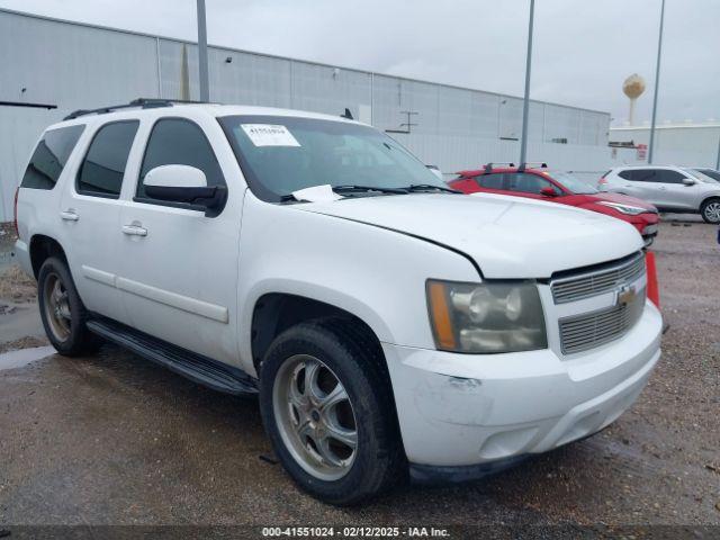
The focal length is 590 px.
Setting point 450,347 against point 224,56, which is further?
point 224,56

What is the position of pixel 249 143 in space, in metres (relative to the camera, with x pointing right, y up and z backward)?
(-0.61, 0.69, -3.24)

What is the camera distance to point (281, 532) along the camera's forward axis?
2.55m

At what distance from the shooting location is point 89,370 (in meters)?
4.54

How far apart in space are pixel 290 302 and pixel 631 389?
161 cm

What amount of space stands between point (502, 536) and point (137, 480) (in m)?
1.78

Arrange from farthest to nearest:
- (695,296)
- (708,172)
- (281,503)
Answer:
1. (708,172)
2. (695,296)
3. (281,503)

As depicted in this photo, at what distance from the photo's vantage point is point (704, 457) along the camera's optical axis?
3.23 m

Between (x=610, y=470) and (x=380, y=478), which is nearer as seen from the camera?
(x=380, y=478)

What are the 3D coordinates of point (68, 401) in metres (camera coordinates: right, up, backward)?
(-1.95, -0.88, -3.95)

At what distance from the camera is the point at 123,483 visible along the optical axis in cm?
294

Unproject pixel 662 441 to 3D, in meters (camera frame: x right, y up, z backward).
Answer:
(1.74, -0.99, -3.41)

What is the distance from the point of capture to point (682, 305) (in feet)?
22.4

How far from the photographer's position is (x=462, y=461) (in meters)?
2.28

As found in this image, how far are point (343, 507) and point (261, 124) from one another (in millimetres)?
2128

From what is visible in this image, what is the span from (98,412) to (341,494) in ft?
6.51

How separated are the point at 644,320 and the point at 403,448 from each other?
1406mm

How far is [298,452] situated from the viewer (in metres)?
2.86

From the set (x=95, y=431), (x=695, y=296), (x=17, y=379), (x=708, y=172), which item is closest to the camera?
(x=95, y=431)

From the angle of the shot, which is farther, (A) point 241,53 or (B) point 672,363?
(A) point 241,53

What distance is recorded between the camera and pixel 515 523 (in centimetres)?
261

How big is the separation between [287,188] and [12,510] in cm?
198

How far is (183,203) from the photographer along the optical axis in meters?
3.32
